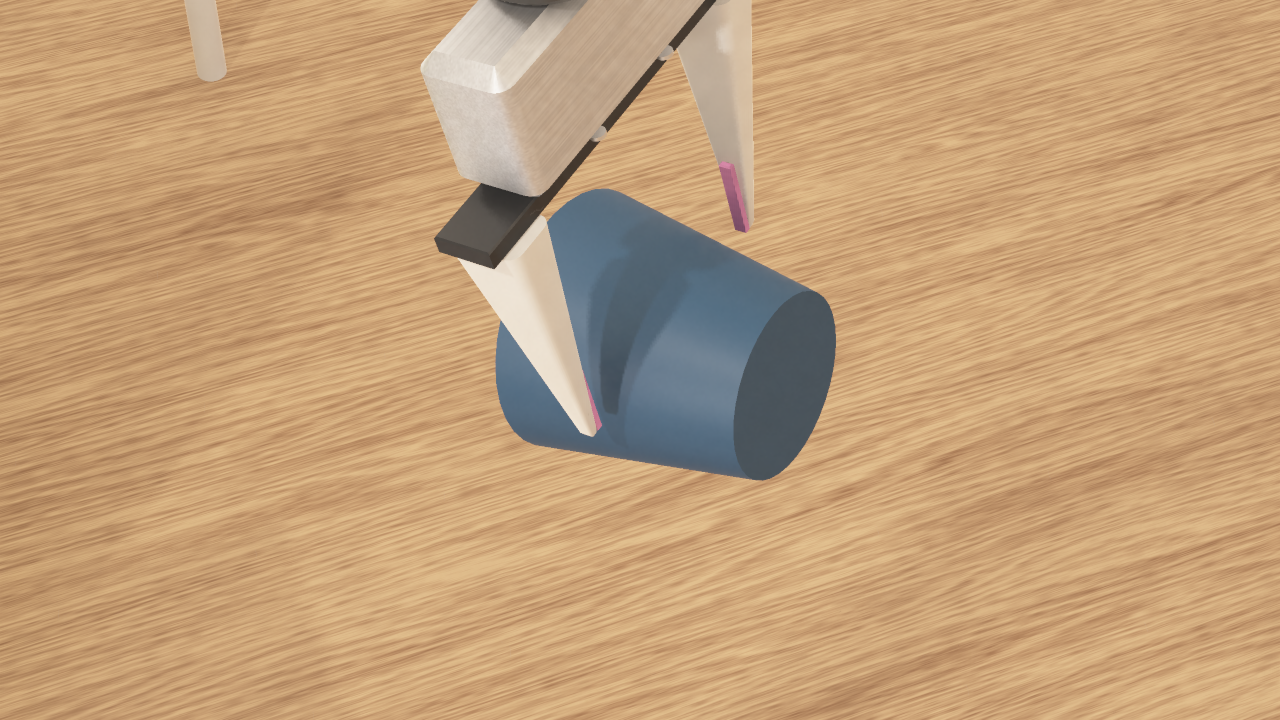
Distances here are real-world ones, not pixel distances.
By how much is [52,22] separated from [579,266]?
1.594m

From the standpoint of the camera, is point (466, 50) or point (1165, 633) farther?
point (1165, 633)

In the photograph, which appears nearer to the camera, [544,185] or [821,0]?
[544,185]

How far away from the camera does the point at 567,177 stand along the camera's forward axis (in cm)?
57.6

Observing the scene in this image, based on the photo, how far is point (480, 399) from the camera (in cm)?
183.9

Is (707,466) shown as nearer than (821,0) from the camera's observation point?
Yes

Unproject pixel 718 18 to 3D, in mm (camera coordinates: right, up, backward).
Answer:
(22, 96, -617)

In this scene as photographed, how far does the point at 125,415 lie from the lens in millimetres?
1819

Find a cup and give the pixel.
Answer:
(675, 347)

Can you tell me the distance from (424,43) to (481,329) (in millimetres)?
364

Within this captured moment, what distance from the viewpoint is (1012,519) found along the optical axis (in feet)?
5.828

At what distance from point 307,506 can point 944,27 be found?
813 millimetres

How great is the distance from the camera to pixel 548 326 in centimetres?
58.9

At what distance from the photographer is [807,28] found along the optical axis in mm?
2140

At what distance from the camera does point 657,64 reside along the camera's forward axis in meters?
0.598

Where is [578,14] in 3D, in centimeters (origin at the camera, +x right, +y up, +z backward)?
(-1.5, 8.7, -55.0)

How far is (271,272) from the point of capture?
6.306 ft

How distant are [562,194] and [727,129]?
1.345 m
